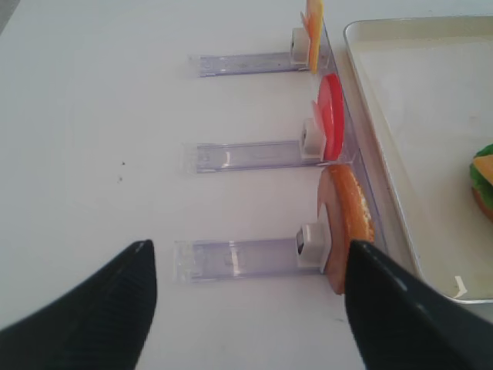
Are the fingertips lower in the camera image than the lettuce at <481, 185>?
Yes.
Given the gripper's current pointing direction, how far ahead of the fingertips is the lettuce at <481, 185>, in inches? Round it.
I'd say 7 in.
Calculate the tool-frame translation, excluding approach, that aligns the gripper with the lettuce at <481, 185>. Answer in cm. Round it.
It's 19 cm to the right and 5 cm down.
